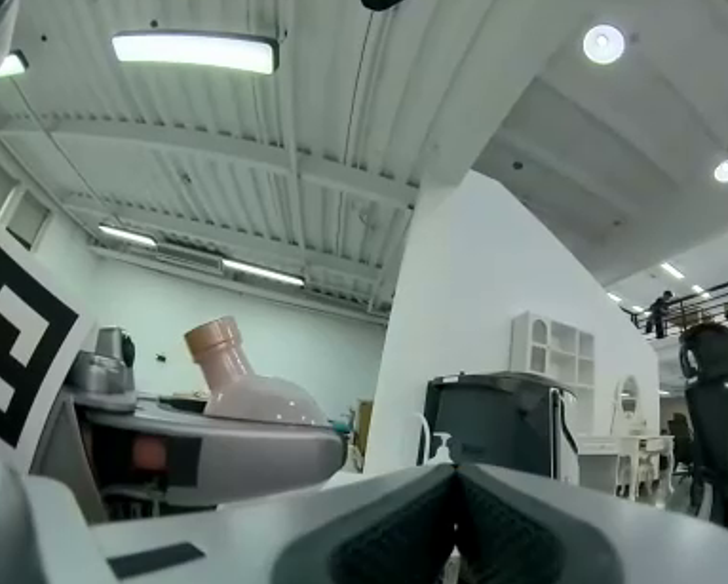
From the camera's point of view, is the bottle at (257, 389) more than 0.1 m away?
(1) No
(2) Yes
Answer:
(2)
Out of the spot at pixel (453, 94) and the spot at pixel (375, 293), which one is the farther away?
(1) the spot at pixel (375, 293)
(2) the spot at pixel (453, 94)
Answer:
(1)
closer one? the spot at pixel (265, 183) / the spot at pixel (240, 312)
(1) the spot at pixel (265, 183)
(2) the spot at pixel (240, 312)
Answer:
(1)
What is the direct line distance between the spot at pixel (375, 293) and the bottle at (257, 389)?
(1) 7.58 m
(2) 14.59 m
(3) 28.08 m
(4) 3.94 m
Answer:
(4)
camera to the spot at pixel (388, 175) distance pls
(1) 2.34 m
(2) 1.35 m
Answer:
(1)
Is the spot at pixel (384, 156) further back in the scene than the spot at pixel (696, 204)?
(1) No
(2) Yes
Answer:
(1)
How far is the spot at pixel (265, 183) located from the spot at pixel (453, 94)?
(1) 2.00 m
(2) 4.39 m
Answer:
(1)
